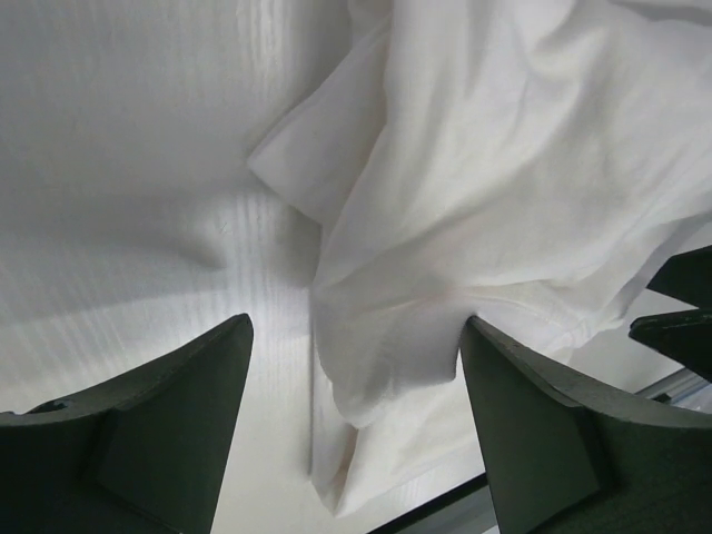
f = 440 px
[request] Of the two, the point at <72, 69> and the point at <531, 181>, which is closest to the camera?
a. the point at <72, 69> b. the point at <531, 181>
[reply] a
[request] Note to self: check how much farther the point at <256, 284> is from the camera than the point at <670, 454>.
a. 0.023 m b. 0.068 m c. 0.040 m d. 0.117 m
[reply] d
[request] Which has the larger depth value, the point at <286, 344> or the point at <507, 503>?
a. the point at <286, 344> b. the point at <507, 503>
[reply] a
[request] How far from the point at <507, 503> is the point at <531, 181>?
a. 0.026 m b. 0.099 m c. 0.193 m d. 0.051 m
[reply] b
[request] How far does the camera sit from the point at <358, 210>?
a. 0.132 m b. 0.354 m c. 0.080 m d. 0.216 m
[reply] a
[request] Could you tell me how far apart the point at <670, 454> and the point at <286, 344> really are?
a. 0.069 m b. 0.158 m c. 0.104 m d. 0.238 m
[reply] b
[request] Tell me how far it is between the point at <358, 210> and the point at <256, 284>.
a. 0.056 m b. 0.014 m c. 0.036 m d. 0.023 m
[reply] a
